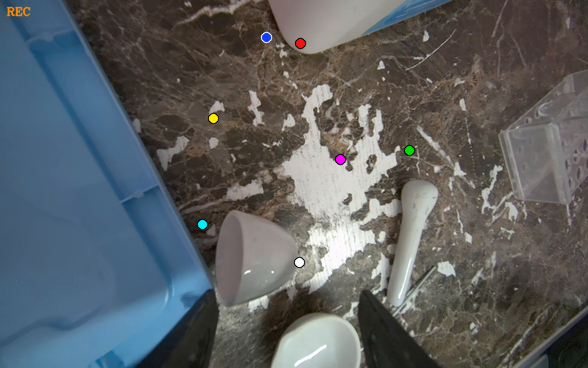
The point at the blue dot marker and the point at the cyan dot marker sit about 0.118 metres from each other.
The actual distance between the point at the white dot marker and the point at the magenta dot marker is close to 0.077 metres.
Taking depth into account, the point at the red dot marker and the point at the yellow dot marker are 0.068 metres apart.
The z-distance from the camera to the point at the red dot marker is 0.125 metres.
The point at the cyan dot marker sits 0.128 metres from the camera.
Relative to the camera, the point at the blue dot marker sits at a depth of 0.132 metres.
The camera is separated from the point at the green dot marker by 0.174 metres.
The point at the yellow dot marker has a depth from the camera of 0.126 metres.
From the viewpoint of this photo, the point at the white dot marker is 0.151 metres away.
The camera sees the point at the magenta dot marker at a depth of 0.155 metres.
